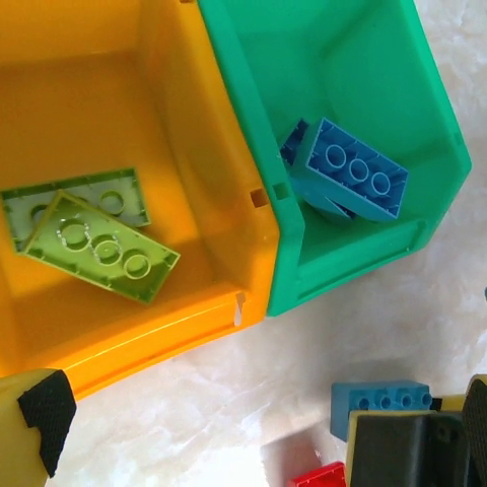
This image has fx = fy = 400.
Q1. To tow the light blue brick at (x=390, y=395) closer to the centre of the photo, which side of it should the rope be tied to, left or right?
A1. Left.

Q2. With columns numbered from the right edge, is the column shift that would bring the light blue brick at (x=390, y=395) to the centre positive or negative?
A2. Positive.

